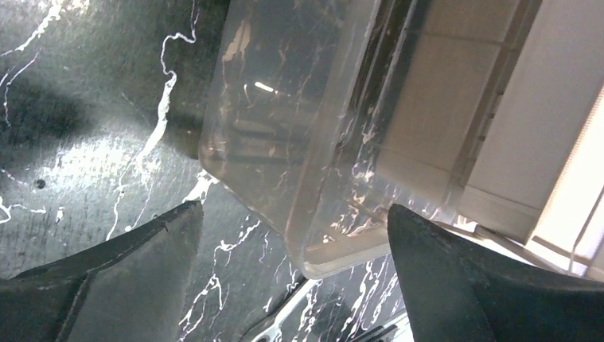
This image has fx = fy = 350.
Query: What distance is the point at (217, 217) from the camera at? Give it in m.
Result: 0.244
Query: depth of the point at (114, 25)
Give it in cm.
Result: 15.3
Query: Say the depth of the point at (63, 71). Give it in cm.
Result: 14.6
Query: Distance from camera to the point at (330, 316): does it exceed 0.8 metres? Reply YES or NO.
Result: NO
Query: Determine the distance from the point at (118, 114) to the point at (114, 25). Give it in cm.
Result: 4.2
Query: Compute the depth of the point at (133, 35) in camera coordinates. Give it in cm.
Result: 16.1
